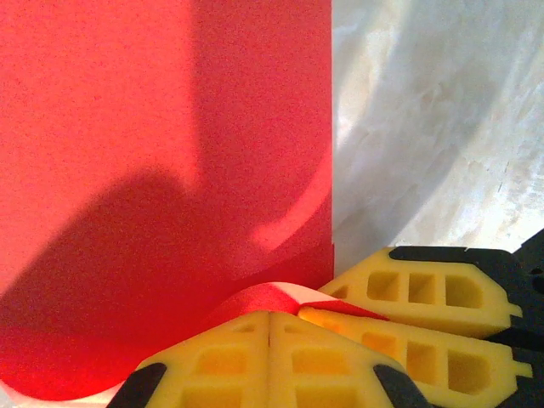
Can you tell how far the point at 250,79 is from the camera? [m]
It's 0.082m away.
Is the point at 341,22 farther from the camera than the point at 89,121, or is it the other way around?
It would be the point at 341,22.
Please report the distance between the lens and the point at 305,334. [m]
Estimated at 0.077m.
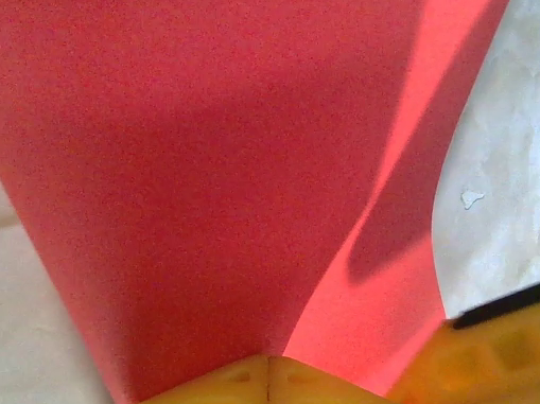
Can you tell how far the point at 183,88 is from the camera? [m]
It's 0.072m away.
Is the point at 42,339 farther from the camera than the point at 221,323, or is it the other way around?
It would be the point at 221,323.
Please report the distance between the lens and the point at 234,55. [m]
Estimated at 0.077m.
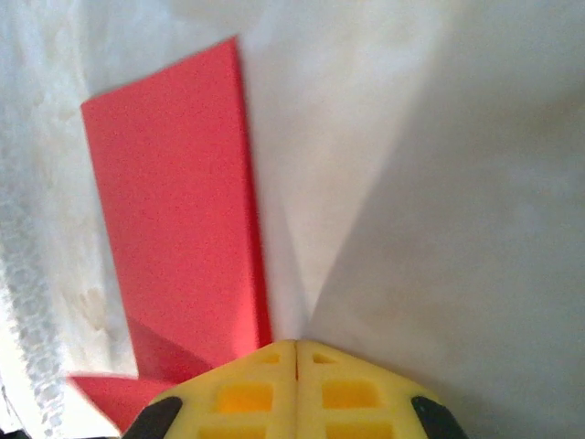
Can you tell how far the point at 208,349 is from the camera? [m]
It's 0.123m away.
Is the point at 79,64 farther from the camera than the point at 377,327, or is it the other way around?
It would be the point at 79,64.
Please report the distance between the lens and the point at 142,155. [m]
Estimated at 0.125m.
